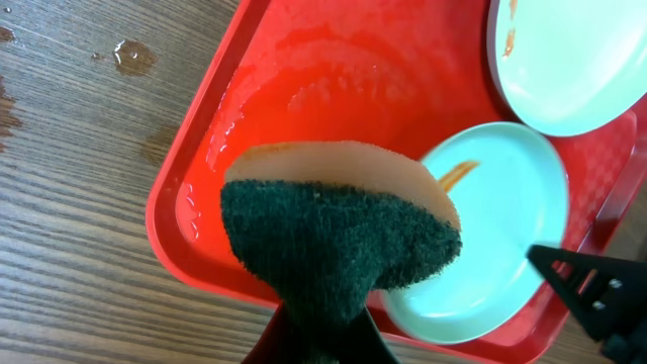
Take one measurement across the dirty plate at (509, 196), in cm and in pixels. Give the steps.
Physical size: about 19.3 cm
Opposite edges: (452, 342), (513, 123)
Size in pixels = sqrt((513 - 452)^2 + (342 - 123)^2) = 227 px
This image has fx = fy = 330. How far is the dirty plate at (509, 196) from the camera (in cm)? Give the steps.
Distance = focal length * physical size / size in pixels = 330 * 19.3 / 227 = 28.1 cm
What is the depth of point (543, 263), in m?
0.285
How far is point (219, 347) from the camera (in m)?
0.227
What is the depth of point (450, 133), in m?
0.252
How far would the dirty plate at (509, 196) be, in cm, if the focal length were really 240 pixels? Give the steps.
Distance = focal length * physical size / size in pixels = 240 * 19.3 / 227 = 20.4 cm
